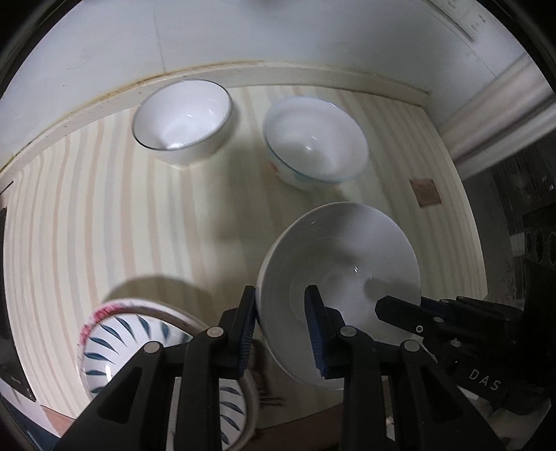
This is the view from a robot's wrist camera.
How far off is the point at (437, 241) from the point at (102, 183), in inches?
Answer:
distance from the point at (102, 183) to the point at (437, 241) is roughly 19.9 in
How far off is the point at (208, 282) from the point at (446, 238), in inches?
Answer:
distance from the point at (446, 238) to the point at (208, 282) is roughly 14.7 in
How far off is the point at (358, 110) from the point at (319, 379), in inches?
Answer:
distance from the point at (319, 379) to the point at (358, 110) is roughly 15.0 in
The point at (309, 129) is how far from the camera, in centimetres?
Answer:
The point at (309, 129) has a depth from the camera of 25.2 cm.
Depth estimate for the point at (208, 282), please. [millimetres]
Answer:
Relative to the camera, the point at (208, 282) sits at a depth of 208 mm.
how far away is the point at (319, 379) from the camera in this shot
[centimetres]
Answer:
In camera coordinates, the point at (319, 379) has a depth of 9.9 cm.
